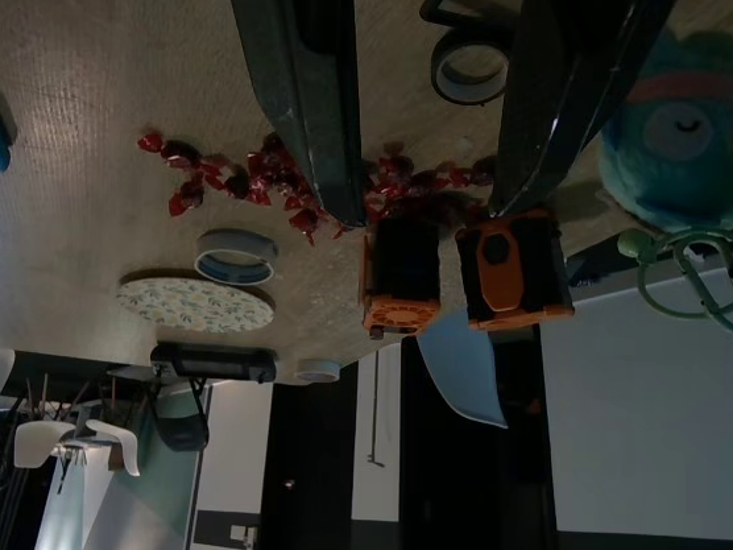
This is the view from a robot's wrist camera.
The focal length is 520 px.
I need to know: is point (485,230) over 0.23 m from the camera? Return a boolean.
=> True
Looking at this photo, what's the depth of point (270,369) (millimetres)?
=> 883 mm.
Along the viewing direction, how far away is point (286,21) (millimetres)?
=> 63 mm.
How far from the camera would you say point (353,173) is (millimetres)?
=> 87 mm.
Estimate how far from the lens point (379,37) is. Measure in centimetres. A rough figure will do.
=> 28 cm.
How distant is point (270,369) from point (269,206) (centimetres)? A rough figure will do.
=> 51 cm.
